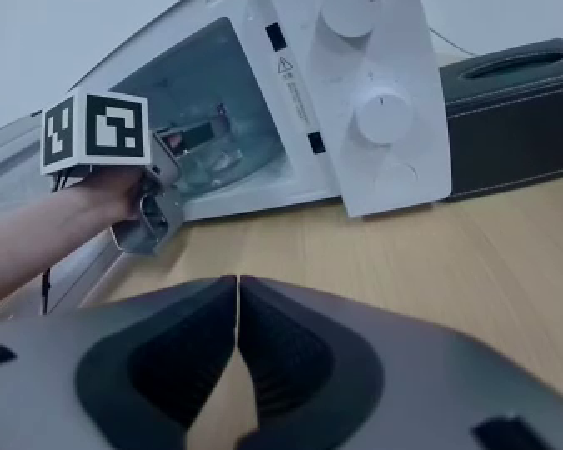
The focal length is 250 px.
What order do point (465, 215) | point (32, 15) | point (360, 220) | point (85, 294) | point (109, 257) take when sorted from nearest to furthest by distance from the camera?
point (465, 215) < point (360, 220) < point (85, 294) < point (109, 257) < point (32, 15)

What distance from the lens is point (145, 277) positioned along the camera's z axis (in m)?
0.31

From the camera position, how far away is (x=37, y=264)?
165mm

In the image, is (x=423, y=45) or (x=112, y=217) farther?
(x=112, y=217)

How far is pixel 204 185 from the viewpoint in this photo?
0.34 metres

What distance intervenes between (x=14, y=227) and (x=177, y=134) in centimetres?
17.7

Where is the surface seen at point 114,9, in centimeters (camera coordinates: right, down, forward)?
(-57.5, -72.7, 53.7)

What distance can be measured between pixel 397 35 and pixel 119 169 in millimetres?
262

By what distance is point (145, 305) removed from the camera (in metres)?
0.08

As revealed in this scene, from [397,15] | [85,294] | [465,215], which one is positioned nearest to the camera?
[397,15]

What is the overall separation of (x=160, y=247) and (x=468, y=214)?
29.1 cm

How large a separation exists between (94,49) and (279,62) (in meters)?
0.98

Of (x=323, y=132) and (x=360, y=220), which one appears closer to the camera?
(x=323, y=132)

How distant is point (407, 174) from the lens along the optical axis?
20.2cm

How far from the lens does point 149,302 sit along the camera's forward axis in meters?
0.08

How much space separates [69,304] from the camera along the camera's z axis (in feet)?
0.88

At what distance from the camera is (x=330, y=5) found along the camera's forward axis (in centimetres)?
11.3

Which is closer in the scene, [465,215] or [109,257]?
[465,215]

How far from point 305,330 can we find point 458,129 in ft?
0.64

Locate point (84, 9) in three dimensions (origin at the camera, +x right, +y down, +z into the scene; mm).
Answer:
(-733, -773, 528)

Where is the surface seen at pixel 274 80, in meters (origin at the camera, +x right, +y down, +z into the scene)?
(-0.003, -0.124, 0.195)

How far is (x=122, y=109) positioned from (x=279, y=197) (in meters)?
0.19

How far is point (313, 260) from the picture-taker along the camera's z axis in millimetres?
247
